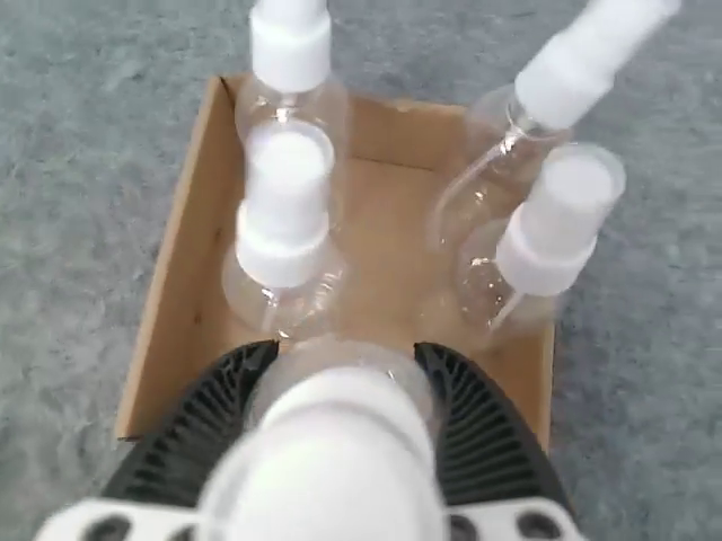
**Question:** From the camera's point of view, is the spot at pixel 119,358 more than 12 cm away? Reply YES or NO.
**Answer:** YES.

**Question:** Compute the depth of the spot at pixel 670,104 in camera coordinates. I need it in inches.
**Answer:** It's 11.8 in away.

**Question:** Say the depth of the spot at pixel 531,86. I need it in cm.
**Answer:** About 16.2 cm.

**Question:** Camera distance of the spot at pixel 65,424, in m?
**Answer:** I'd estimate 0.230 m.

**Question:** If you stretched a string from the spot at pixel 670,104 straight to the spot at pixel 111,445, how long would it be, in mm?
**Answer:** 349 mm or so.

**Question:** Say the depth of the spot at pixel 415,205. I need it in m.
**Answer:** Looks like 0.277 m.

